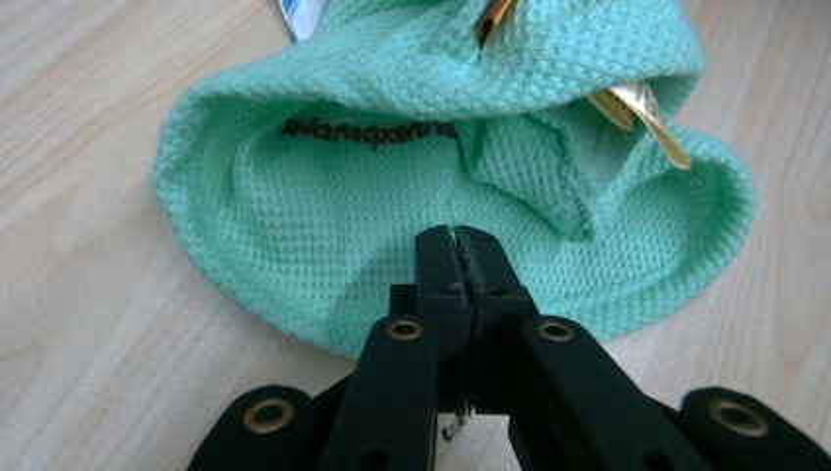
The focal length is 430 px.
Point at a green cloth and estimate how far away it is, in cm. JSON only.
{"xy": [324, 226], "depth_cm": 11.2}
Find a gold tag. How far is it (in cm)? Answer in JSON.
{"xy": [635, 108], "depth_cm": 7.0}
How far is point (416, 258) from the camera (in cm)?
8.8
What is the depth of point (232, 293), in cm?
10.3
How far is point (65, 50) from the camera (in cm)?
12.0
